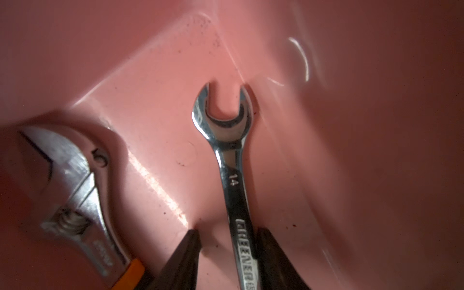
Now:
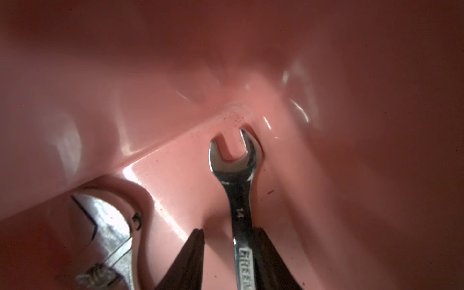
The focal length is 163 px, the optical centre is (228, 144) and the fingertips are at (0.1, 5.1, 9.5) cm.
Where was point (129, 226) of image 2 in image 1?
[88, 160]
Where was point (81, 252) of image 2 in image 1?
[41, 194]
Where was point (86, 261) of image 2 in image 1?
[48, 205]
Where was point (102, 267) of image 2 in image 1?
[69, 213]
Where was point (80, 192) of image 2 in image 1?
[28, 125]
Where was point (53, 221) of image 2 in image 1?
[3, 157]
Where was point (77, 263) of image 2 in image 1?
[40, 209]
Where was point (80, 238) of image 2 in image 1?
[36, 178]
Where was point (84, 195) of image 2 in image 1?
[33, 128]
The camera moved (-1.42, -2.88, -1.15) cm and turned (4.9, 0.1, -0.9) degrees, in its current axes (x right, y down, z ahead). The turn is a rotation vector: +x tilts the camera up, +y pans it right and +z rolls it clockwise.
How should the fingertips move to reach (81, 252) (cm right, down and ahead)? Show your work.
Match in image 1: (41, 194)
Lens distortion: small
With the camera's turn undone = (41, 194) rotated by (-4.9, -0.1, 0.9) degrees = (34, 207)
Shift in x = 34 - 81 = -47 px
Pixels from centre = 34 - 228 = -194 px
Depth = (focal length × move right - pixels from centre × move ahead) / shift = (163 × (-1.42) - (-194) × (-1.15)) / (-47) = (-231.46 - 223.1) / (-47) = -454.56 / (-47) = 9.7 cm
Right of the camera ≈ -8.8 cm
Down from the camera ≈ 6.0 cm
Offset = (right, down, depth) - fingertips = (-8.8, 6.0, 9.7) - (0.1, 5.1, 9.5) = (-8.9, 0.9, 0.2) cm
Would the fingertips close on that exact spot? no
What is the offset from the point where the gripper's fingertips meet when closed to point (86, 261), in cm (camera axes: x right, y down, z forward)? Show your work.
Match in image 1: (48, 205)
Lens distortion: small
With the camera's turn undone = (48, 205) rotated by (-4.9, -0.1, 0.9) degrees = (40, 219)
Shift in x = 40 - 86 = -46 px
Pixels from centre = 40 - 228 = -188 px
Depth = (focal length × move right - pixels from centre × move ahead) / shift = (163 × (-1.42) - (-188) × (-1.15)) / (-46) = (-231.46 - 216.2) / (-46) = -447.66 / (-46) = 9.7 cm
Right of the camera ≈ -8.6 cm
Down from the camera ≈ 6.5 cm
Offset = (right, down, depth) - fingertips = (-8.6, 6.5, 9.7) - (0.1, 5.1, 9.5) = (-8.7, 1.4, 0.2) cm
Would the fingertips close on that exact spot? no
